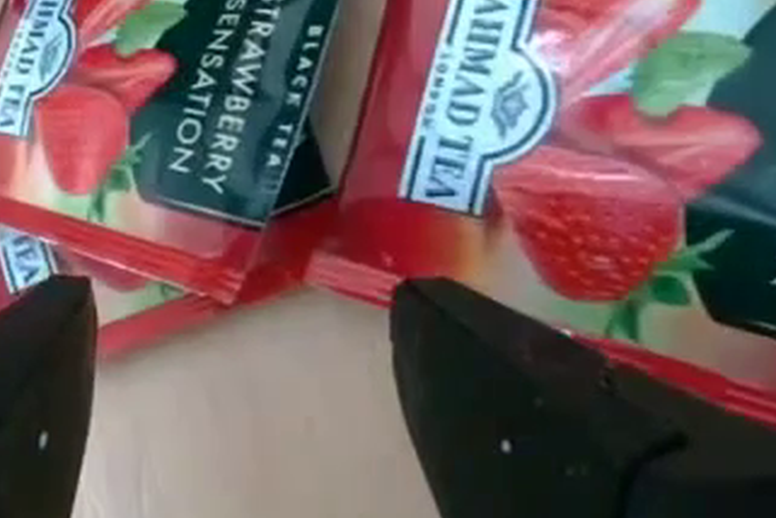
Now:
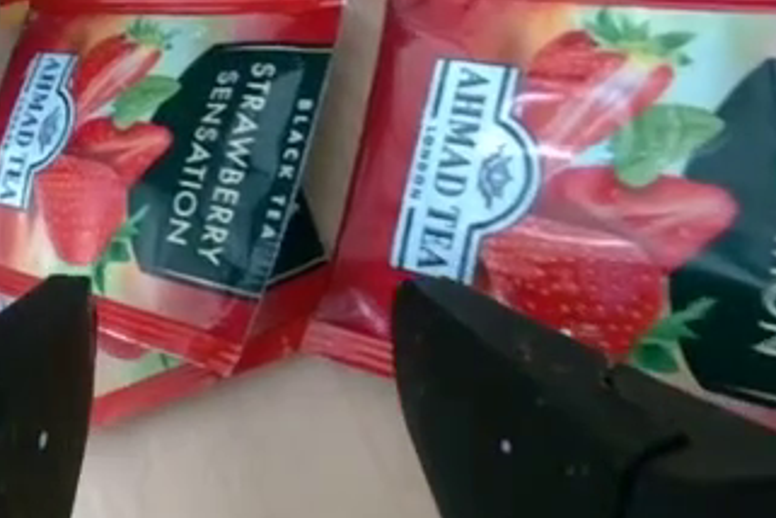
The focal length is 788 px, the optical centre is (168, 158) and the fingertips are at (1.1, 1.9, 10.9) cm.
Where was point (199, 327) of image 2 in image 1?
[201, 257]
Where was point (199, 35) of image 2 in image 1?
out of view
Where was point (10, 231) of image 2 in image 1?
[9, 160]
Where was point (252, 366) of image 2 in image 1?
[255, 298]
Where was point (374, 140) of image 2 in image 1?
[385, 68]
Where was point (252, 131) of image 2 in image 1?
[260, 58]
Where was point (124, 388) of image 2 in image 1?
[124, 319]
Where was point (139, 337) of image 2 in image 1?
[139, 267]
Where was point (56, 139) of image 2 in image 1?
[57, 66]
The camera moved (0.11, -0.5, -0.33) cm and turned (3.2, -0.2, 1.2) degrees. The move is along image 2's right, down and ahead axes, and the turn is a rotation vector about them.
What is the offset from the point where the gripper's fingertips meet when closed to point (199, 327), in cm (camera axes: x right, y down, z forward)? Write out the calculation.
Match in image 1: (201, 257)
Lens distortion: small
Corrected for the turn = (201, 257) rotated by (-3.2, 0.2, -1.2) degrees = (207, 301)
Disparity in y = 301 - 327 = -26 px
Pixels from centre = 301 - 158 = 143 px
Depth = (focal length × move down - pixels from centre × move ahead) / disparity = (788 × (-0.5) - 143 × (-0.33)) / (-26) = (-394 - (-47.19)) / (-26) = -346.81 / (-26) = 13.3 cm
Right of the camera = (x - centre x) × depth / focal length = (199 - 168) × 13.3 / 788 = 0.5 cm
Down from the camera = (y - centre y) × depth / focal length = (327 - 158) × 13.3 / 788 = 2.9 cm
Offset = (right, down, depth) - fingertips = (0.5, 2.9, 13.3) - (1.1, 1.9, 10.9) = (-0.6, 1.0, 2.4) cm
Would the fingertips close on that exact spot? no
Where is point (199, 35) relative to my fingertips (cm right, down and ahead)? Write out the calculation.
Match in image 1: out of view, so can't triangulate
Estimated depth ≈ 14.8 cm
Right of the camera = (x - centre x) × depth / focal length = (199 - 168) × 14.8 / 788 = 0.6 cm
Down from the camera = (y - centre y) × depth / focal length = (35 - 158) × 14.8 / 788 = -2.3 cm
Offset = (right, down, depth) - fingertips = (0.6, -2.3, 14.8) - (1.1, 1.9, 10.9) = (-0.5, -4.2, 3.9) cm
Would the fingertips close on that exact spot? no
